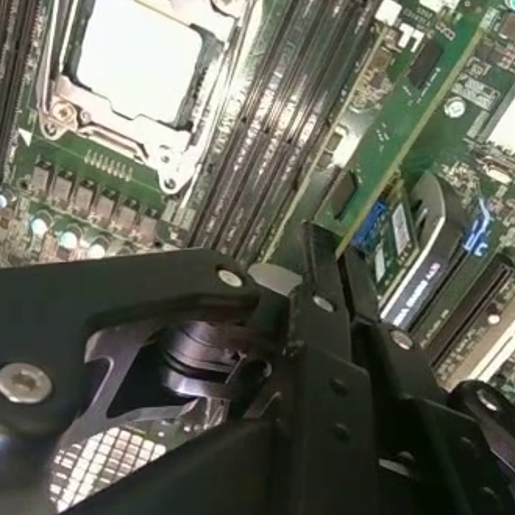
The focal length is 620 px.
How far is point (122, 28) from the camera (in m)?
0.235
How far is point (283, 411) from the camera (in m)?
0.092
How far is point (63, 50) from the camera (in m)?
0.243
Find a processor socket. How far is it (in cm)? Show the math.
Pixel: (150, 35)
Endpoints: (46, 40), (231, 79)
Span in the image = sqrt((231 - 46)**2 + (79 - 40)**2) = 189 px
True span ~ 7.5 cm
Distance from the camera = focal length * true span / span in the image = 620 * 7.5 / 189 = 24.6 cm
